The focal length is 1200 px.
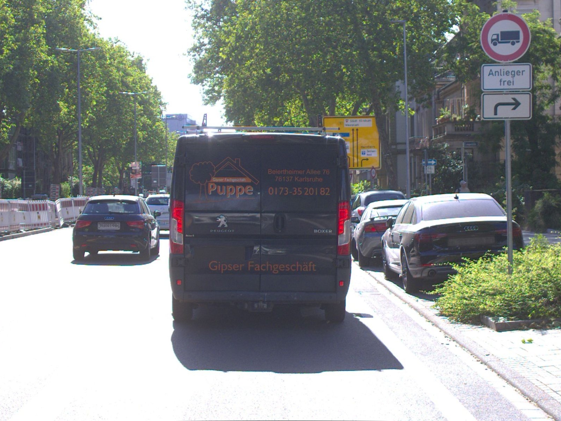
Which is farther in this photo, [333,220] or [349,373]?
[333,220]

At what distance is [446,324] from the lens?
1393cm

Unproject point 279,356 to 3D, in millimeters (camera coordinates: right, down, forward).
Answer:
(-8, 1361, 11278)

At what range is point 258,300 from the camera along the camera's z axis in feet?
42.2

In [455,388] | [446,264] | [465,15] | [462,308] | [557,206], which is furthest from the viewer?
[465,15]

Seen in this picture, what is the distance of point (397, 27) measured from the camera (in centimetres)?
5078

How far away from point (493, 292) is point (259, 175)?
126 inches

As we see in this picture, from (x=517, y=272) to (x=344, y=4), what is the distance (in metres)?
36.4

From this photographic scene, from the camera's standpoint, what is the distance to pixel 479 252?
17.2 metres

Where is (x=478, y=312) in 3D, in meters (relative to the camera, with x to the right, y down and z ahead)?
(2.28, 1.16, 13.83)

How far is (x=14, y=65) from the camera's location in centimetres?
6808

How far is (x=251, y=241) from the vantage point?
12.8 m

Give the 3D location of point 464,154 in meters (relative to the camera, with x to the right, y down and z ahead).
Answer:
(10.55, -3.21, 69.17)

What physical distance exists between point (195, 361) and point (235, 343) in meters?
1.25

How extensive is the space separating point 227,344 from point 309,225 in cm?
161

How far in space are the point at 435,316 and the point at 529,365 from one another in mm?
4449

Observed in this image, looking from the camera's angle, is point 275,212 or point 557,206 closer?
point 275,212

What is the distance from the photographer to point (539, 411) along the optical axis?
8.43m

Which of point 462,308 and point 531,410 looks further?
point 462,308

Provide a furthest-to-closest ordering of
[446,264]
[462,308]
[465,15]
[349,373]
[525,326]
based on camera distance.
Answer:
[465,15] → [446,264] → [462,308] → [525,326] → [349,373]

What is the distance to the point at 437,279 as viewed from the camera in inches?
705

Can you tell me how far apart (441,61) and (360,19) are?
7444mm

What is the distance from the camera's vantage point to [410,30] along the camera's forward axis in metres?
51.2
